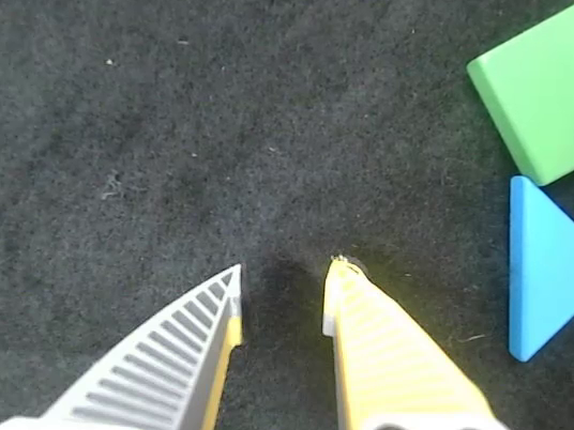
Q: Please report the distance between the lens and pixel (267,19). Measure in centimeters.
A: 12.4 centimeters
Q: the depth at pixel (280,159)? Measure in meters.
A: 0.128 meters
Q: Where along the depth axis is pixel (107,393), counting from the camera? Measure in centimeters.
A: 8.3 centimeters
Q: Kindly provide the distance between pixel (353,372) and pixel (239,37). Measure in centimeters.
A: 8.6 centimeters
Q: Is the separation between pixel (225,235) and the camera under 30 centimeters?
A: Yes
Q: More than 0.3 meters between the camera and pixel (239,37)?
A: No
